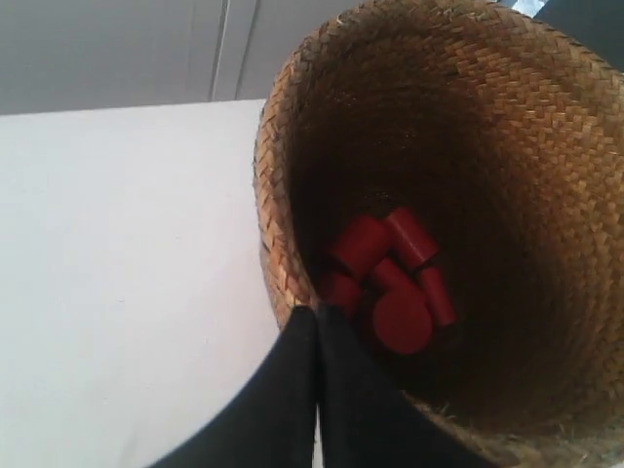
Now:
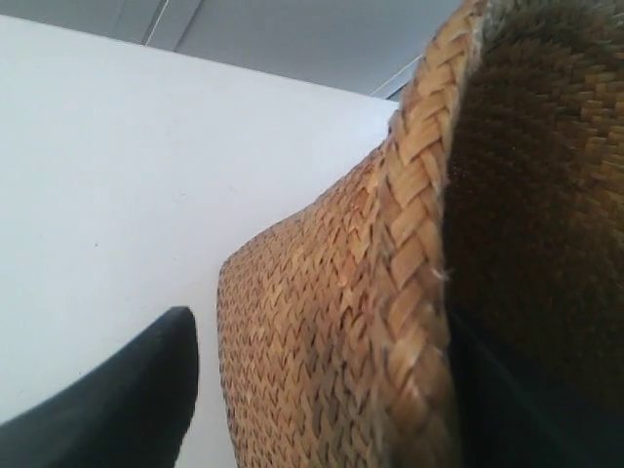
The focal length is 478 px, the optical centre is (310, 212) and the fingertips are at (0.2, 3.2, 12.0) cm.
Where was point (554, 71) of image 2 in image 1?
[419, 51]
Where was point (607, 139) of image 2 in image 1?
[488, 84]
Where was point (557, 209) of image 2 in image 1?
[485, 143]
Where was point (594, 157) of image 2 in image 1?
[487, 99]
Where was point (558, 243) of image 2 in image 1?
[496, 168]
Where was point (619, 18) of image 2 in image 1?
[436, 10]
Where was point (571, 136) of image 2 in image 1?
[464, 88]
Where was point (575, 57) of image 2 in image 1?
[427, 39]
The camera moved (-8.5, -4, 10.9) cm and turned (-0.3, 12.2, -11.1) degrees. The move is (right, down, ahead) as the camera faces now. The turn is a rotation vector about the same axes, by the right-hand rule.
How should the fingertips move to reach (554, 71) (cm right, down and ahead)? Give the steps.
Same point in image 1: (419, 51)
Lens distortion: small
Corrected for the turn = (419, 51) rotated by (0.3, -12.2, 11.1) degrees = (344, 67)
Parallax in x = 344 - 554 = -210 px
Pixels from centre = 344 - 310 = 34 px
Depth = (focal length * move right - pixels from centre * move ahead) / parallax = (478 * (-8.5) - 34 * 10.9) / (-210) = (-4063 - 370.6) / (-210) = -4433.6 / (-210) = 21.1 cm
Right of the camera ~ 10.6 cm
Down from the camera ~ -6.1 cm
Offset = (right, down, depth) - fingertips = (10.6, -6.1, 21.1) - (0.2, 3.2, 12.0) = (10.4, -9.3, 9.1) cm
Between the fingers? no
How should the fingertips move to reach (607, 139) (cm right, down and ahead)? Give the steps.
Same point in image 1: (488, 84)
Lens distortion: small
Corrected for the turn = (488, 84) rotated by (0.3, -12.2, 11.1) degrees = (400, 114)
Parallax in x = 400 - 607 = -207 px
Pixels from centre = 400 - 310 = 90 px
Depth = (focal length * move right - pixels from centre * move ahead) / parallax = (478 * (-8.5) - 90 * 10.9) / (-207) = (-4063 - 981) / (-207) = -5044 / (-207) = 24.4 cm
Right of the camera ~ 15.0 cm
Down from the camera ~ -3.6 cm
Offset = (right, down, depth) - fingertips = (15.0, -3.6, 24.4) - (0.2, 3.2, 12.0) = (14.8, -6.8, 12.4) cm
Between the fingers? no
